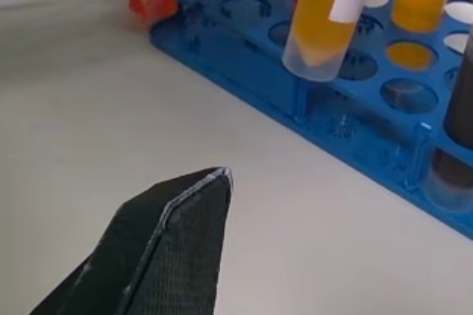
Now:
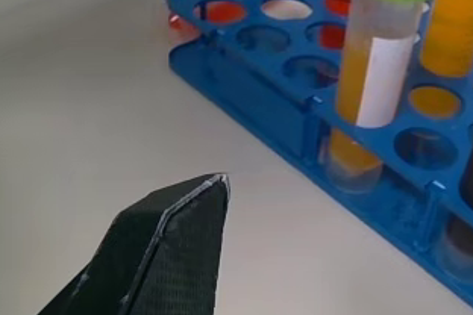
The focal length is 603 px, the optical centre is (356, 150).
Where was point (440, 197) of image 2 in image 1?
[427, 137]
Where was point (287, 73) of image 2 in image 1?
[273, 39]
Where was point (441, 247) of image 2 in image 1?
[429, 183]
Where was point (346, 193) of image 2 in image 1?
[337, 144]
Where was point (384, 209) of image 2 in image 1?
[373, 156]
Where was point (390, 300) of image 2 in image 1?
[392, 233]
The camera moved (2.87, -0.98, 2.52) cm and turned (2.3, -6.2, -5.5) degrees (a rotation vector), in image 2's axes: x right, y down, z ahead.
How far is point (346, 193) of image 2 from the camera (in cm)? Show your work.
Match in image 1: (337, 144)
Lens distortion: small
With the camera's turn undone = (337, 144) rotated by (-2.3, 6.2, 5.5) degrees = (402, 170)
Disparity in x = 402 − 346 = 56 px
Pixels from centre = 402 − 356 = 46 px
Depth = (focal length × move right − pixels from centre × move ahead) / disparity = (603 × 2.87 − 46 × 2.52) / 56 = (1730.61 − 115.92) / 56 = 1614.69 / 56 = 28.8 cm
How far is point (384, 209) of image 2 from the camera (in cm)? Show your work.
Match in image 1: (373, 156)
Lens distortion: small
With the camera's turn undone = (373, 156) rotated by (-2.3, 6.2, 5.5) degrees = (437, 185)
Disparity in x = 437 − 384 = 53 px
Pixels from centre = 437 − 356 = 81 px
Depth = (focal length × move right − pixels from centre × move ahead) / disparity = (603 × 2.87 − 81 × 2.52) / 53 = (1730.61 − 204.12) / 53 = 1526.49 / 53 = 28.8 cm
